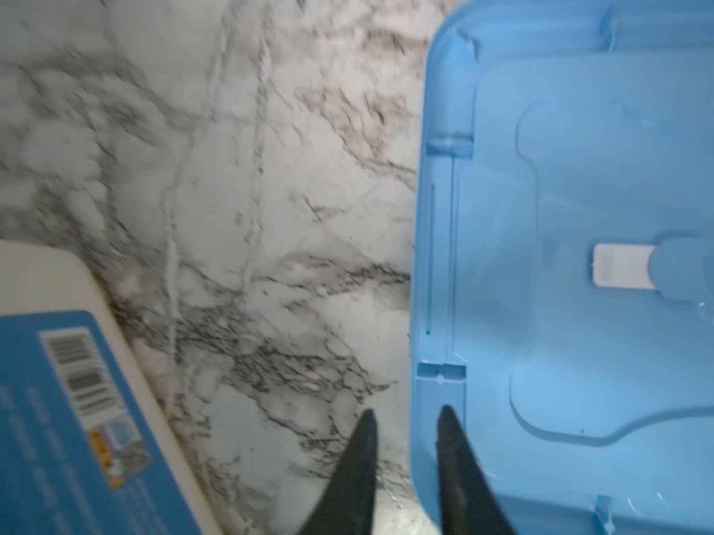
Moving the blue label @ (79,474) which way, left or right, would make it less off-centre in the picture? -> right
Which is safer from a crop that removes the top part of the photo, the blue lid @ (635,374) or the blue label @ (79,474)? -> the blue label
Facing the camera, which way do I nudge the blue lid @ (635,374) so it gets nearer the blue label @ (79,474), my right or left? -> right
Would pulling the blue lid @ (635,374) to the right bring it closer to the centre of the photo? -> no
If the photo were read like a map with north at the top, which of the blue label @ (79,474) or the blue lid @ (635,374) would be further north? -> the blue lid
